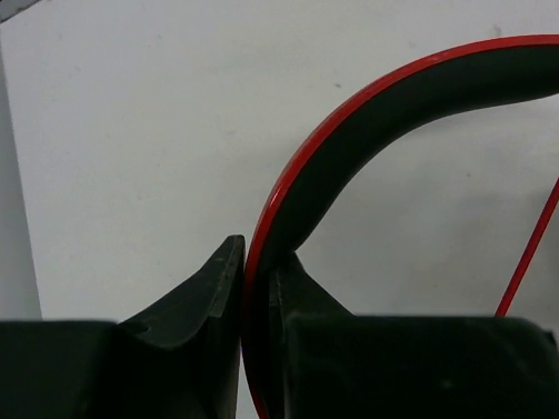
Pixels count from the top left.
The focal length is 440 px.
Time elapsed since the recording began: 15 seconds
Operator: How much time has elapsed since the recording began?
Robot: 15 seconds have elapsed since the recording began.
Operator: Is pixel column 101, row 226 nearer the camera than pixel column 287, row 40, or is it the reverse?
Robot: pixel column 287, row 40
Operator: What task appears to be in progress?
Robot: Gripping a curved band.
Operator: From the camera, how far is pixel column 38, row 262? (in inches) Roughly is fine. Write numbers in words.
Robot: eighteen inches
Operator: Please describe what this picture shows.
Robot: The picture shows a curved, dark band with a red outer edge between two black gripper fingers, above a pale, lightly marked surface.
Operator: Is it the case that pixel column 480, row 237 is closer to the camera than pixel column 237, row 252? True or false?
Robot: false
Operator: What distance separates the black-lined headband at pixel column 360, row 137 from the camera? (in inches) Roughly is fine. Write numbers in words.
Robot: five inches
